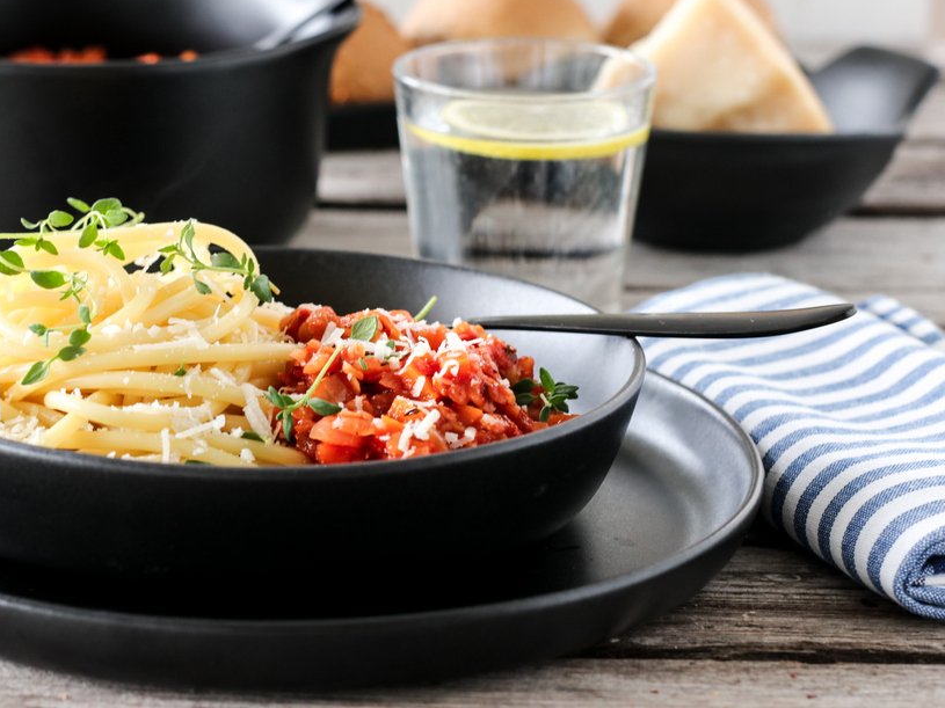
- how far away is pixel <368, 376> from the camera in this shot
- ~64.8 centimetres
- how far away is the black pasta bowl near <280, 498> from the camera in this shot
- ~57.8 centimetres
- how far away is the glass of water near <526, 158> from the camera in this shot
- ~85.2 centimetres
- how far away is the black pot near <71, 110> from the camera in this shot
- ~82.7 centimetres
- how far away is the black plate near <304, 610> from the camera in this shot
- ~59.6 centimetres
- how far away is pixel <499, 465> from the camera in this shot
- ~59.4 centimetres
